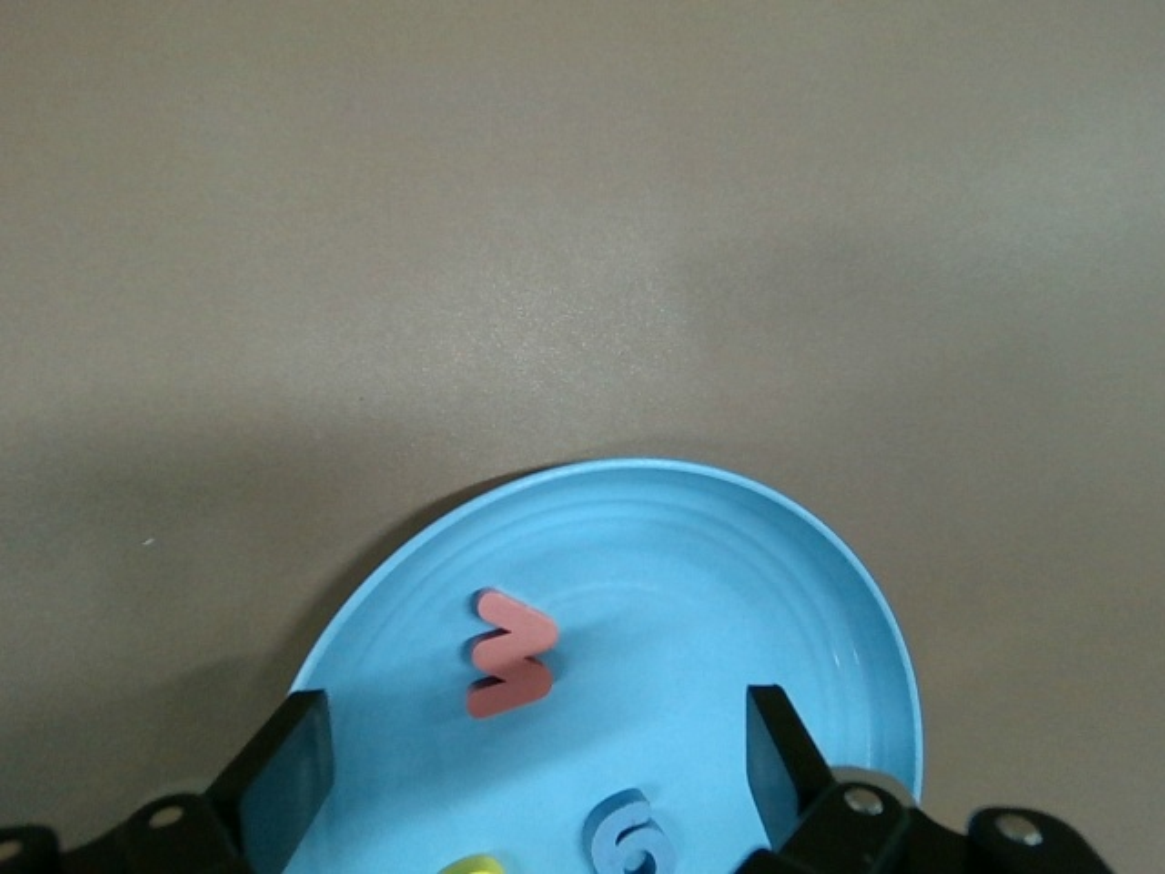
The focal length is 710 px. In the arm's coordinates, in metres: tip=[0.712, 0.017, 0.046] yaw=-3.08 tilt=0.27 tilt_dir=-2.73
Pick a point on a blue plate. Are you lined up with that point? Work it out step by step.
Blue plate: at (688, 583)
Spot straight below the gripper: (511, 644)
Offset right in the picture ≈ 0.057 m
Offset up in the picture ≈ 0.014 m
Picture right, in the arm's axes = (cos(yaw), sin(yaw)) = (cos(-3.08), sin(-3.08)) = (-0.998, -0.062)
Picture up, in the arm's axes = (-sin(yaw), cos(yaw)) = (0.062, -0.998)
Move = offset right * picture right + offset up * picture up = 0.057 * (-0.998, -0.062) + 0.014 * (0.062, -0.998) = (-0.056, -0.018) m
New position = tip + move = (0.712, 0.017) + (-0.056, -0.018) = (0.656, -0.001) m
Distance to move = sqrt((-0.056)^2 + (-0.018)^2) = 0.059 m
Lined up (within 0.02 m)? 0.059 >= 0.02, so no
